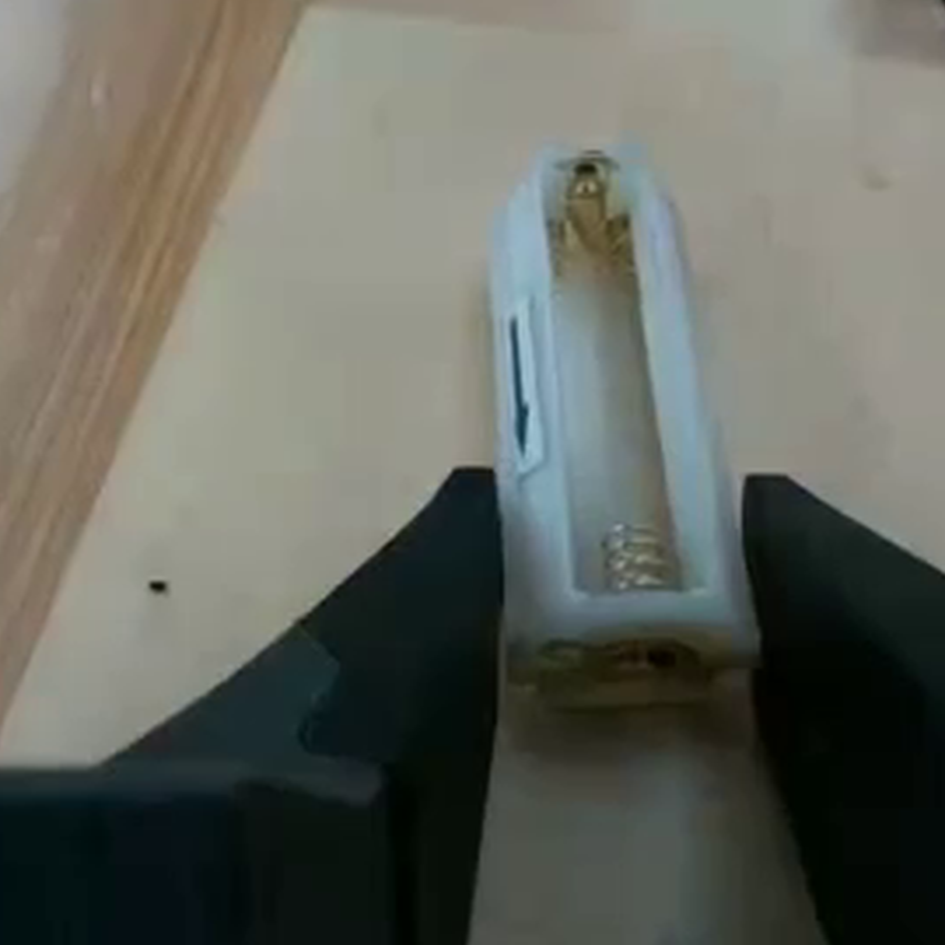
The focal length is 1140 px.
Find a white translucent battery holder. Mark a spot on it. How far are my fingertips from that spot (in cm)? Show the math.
Where the fingertips would meet: pixel (623, 532), depth ≈ 11.0 cm
White translucent battery holder: pixel (593, 446), depth ≈ 10.5 cm
Forward = object depth - fingertip depth = 10.5 - 11.0 = -0.5 cm
Right of the fingertips ≈ -0.3 cm
Down from the fingertips ≈ -0.9 cm
Total distance = √(forward² + right² + down²) = √((-0.5)² + (-0.3)² + (-0.9)²) = 1.1 cm
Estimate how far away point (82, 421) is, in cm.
11.8
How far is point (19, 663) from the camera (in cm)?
10.3
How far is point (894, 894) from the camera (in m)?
0.071
